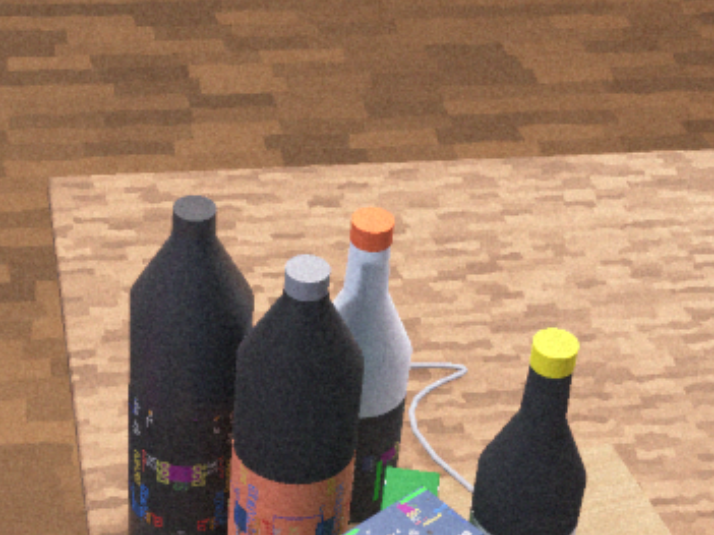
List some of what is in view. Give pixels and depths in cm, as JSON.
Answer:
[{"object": "bottle", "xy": [525, 523], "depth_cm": 132.2}]

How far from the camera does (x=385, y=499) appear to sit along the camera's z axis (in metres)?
1.32

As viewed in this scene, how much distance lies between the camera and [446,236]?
1866 millimetres

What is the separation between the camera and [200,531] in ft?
4.84

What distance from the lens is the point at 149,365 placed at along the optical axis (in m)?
1.38

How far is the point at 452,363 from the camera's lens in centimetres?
172.0

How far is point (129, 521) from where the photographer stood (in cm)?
151.1
